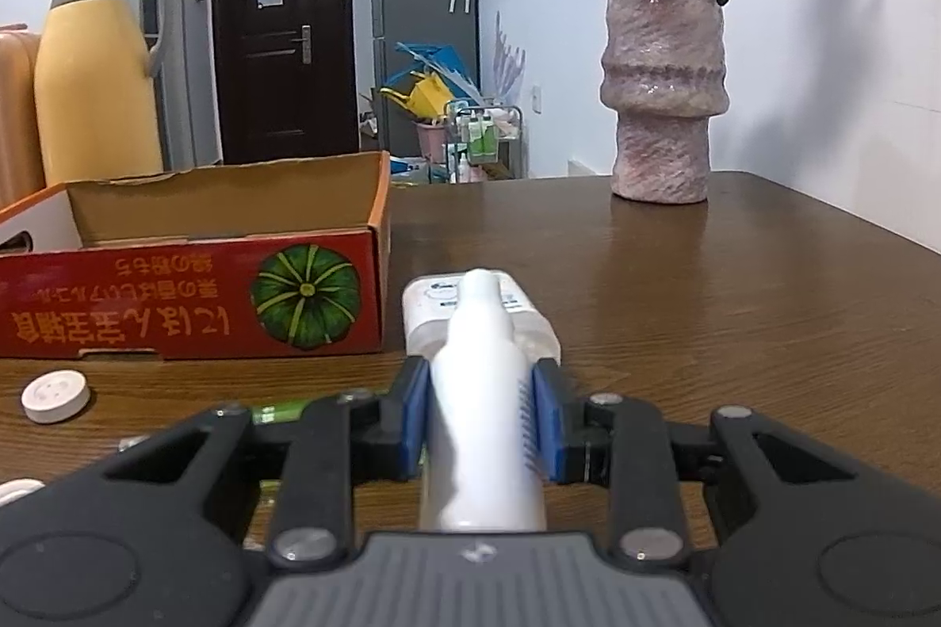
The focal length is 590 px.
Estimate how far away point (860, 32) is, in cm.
51.4
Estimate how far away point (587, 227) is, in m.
0.533
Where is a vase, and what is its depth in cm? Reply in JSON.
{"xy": [666, 47], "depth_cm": 53.5}
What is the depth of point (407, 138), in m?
3.146
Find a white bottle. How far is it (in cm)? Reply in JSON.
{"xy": [480, 437], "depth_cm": 11.2}
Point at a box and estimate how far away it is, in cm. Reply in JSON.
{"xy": [247, 259], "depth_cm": 28.9}
